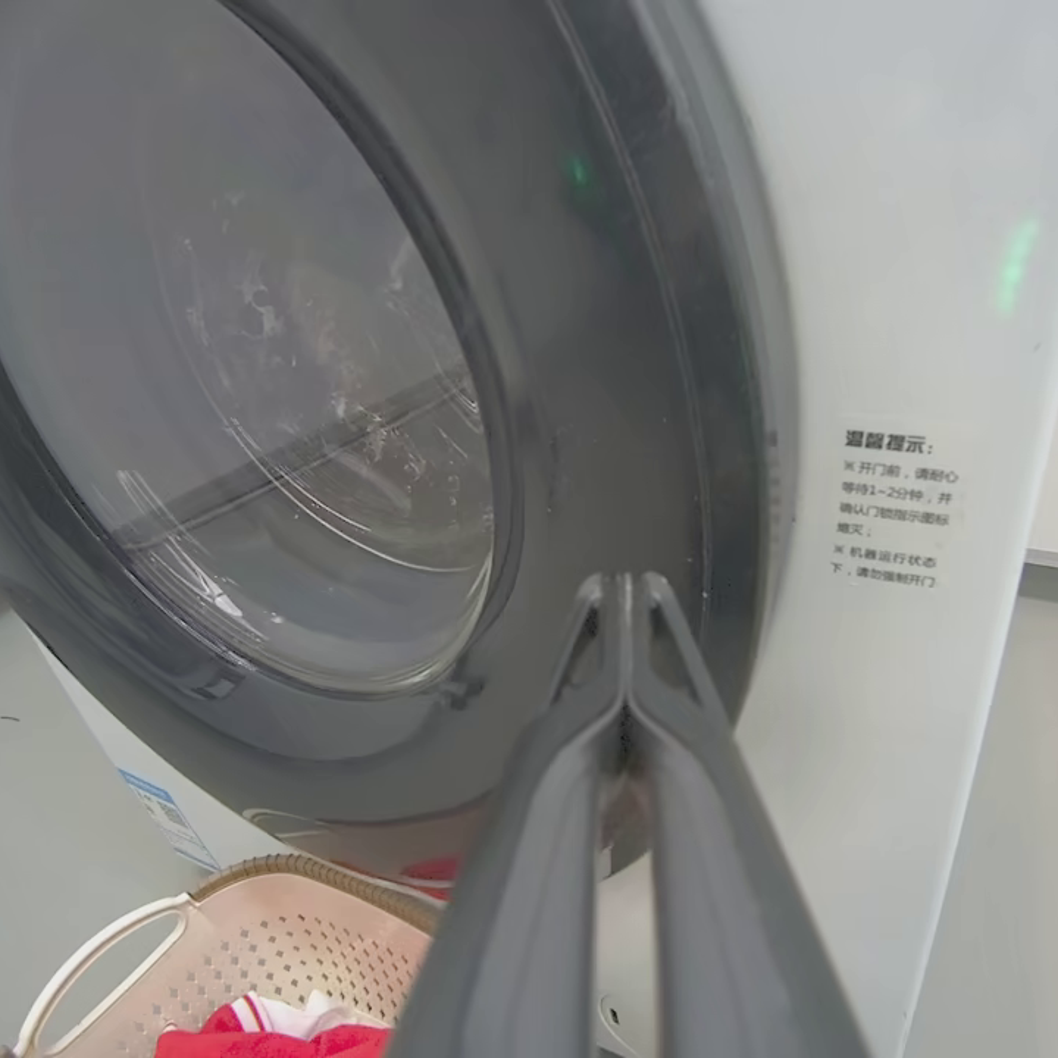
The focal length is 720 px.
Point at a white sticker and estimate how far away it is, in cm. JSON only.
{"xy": [900, 472], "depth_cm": 19.5}
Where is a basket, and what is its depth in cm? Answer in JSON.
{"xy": [293, 927], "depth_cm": 48.8}
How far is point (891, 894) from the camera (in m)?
0.28
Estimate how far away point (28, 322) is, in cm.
32.9
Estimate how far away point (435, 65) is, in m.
0.15
